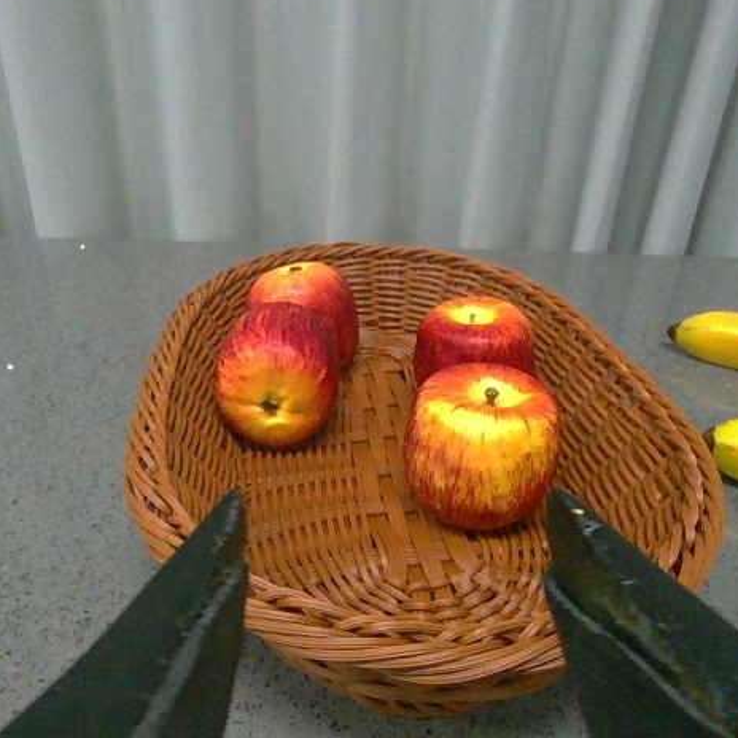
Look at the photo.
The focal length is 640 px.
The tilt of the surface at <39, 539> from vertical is 90°.
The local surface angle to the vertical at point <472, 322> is 81°.
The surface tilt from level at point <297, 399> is 81°.
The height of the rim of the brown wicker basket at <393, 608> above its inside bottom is 57 mm.
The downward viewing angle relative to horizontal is 29°.
